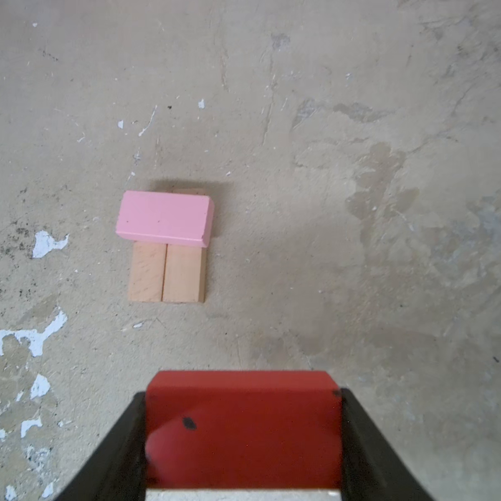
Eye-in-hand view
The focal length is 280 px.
(1) How long would the pink block seen at [161, 218] be if I held it up to a ruler? (Unit: cm)
Solution: 6
(2) Which of the pink block seen at [161, 218] and the red block seen at [242, 428] is the camera farther from?
Solution: pink block
(3) What's the actual width across the pink block seen at [161, 218]? (Unit: cm)
Solution: 3
(4) I'm wondering how far the pink block seen at [161, 218] is from the red block seen at [242, 428]. (Unit: cm)
Solution: 13
